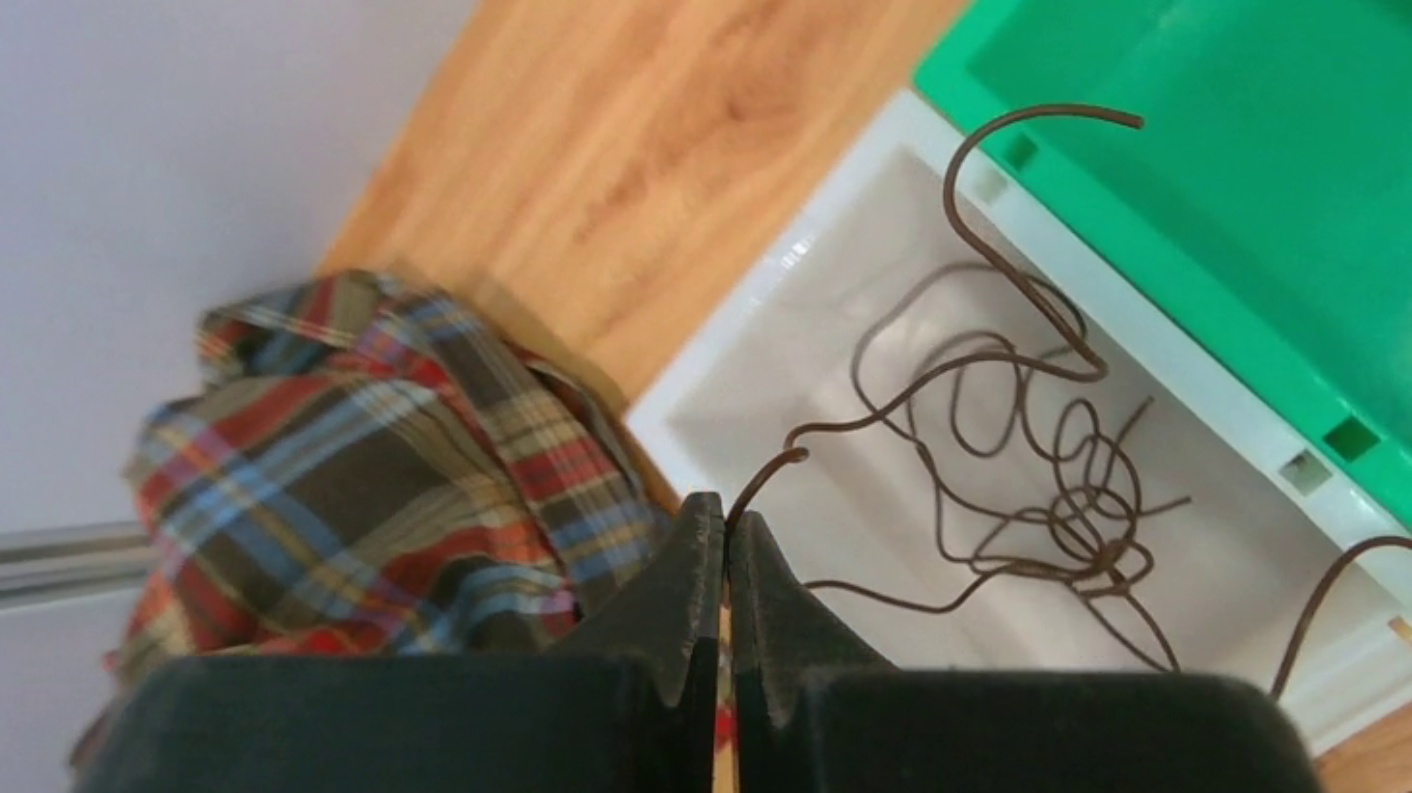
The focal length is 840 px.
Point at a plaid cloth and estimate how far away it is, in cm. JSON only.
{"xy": [396, 506], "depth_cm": 28.5}
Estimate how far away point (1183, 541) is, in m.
0.240
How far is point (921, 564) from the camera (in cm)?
27.9
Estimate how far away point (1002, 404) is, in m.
0.266
